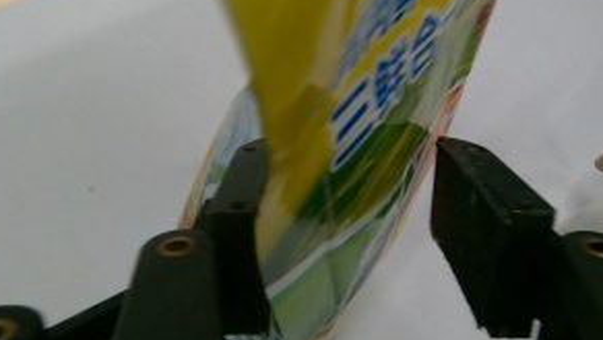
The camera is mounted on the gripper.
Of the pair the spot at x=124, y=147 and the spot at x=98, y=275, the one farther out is the spot at x=124, y=147.
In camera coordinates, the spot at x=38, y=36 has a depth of nine inches.
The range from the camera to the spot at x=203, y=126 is nine inches.
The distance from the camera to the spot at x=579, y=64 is thirteen inches.
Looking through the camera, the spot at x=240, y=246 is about three inches away.
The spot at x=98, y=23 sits ten inches from the camera.
